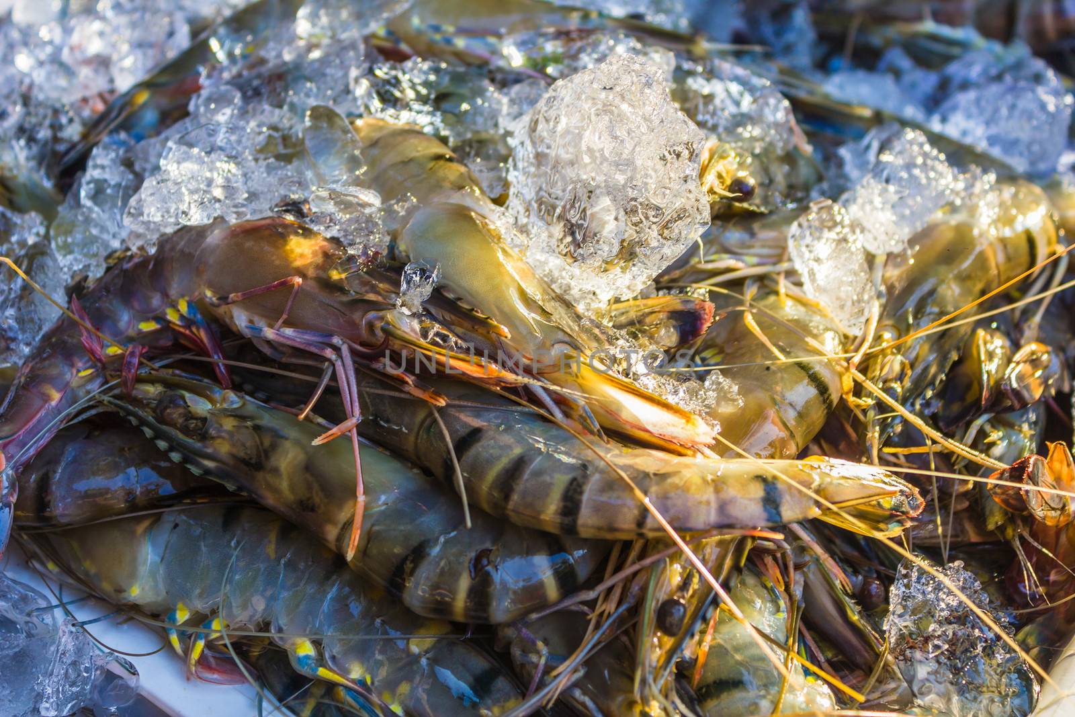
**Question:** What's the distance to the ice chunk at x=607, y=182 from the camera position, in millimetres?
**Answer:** 266 millimetres

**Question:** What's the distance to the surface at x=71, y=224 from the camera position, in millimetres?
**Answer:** 327 millimetres

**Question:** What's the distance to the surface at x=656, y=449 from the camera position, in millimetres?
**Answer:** 240 millimetres

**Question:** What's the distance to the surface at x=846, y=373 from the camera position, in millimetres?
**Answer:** 278 millimetres

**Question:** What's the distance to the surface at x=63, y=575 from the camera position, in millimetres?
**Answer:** 275 millimetres

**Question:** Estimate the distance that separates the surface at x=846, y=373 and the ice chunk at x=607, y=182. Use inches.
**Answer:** 3.0 inches

